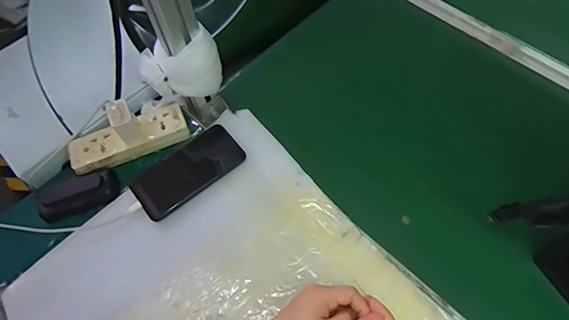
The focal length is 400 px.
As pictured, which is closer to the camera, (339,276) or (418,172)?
(339,276)

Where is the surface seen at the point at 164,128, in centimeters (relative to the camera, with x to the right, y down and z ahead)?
(-17.8, -4.7, 59.1)

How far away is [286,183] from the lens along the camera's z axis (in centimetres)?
55.6

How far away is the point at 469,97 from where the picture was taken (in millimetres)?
729

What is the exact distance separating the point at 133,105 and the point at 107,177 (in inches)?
5.11

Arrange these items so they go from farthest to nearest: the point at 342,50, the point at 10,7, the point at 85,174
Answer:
the point at 10,7 → the point at 342,50 → the point at 85,174

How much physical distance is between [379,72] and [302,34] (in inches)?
6.37

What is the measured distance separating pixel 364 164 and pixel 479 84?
253 mm

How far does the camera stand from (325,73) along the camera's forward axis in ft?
2.390

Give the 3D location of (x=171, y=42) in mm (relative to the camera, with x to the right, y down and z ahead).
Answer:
(-136, -142, 480)

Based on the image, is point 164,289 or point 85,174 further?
point 85,174

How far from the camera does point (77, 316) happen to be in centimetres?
49.4

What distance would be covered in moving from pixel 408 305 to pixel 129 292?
0.346 metres

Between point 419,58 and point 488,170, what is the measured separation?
0.247 m

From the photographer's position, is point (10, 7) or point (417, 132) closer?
point (417, 132)

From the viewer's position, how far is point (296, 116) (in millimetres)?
756

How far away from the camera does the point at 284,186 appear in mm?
554

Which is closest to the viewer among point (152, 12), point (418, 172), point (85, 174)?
point (152, 12)

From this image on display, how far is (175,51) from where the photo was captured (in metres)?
0.488

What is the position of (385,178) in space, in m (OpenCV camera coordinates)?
(0.207, 0.039, 0.812)

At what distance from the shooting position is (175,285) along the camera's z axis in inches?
19.98

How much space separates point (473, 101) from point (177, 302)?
0.605 metres

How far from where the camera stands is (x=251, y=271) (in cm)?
51.0
